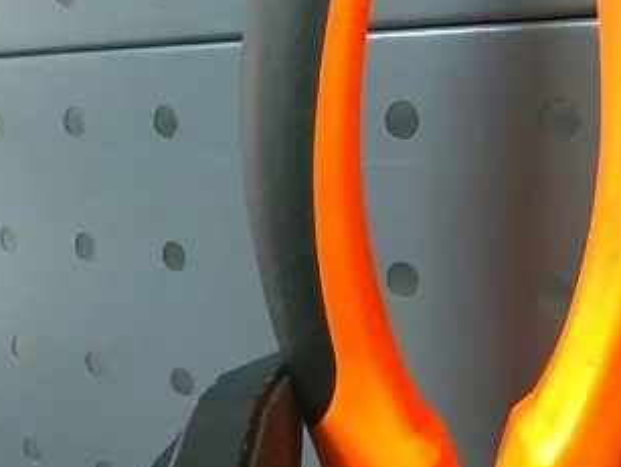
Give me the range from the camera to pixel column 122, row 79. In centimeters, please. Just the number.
14.9
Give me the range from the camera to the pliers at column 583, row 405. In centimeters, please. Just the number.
8.2
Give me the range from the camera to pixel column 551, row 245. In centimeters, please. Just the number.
10.5
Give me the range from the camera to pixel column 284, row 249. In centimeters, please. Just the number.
8.3
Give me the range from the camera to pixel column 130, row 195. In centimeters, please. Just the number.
15.2
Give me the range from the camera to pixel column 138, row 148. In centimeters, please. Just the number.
14.9
